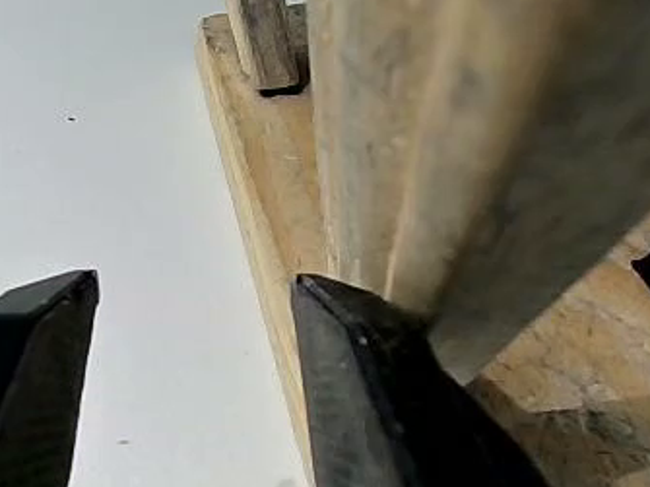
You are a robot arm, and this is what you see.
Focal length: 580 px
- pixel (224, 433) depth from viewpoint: 173 millimeters
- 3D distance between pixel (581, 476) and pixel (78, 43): 285 millimeters
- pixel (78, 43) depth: 293 millimeters
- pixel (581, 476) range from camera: 150 millimeters
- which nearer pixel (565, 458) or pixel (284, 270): Pixel (565, 458)
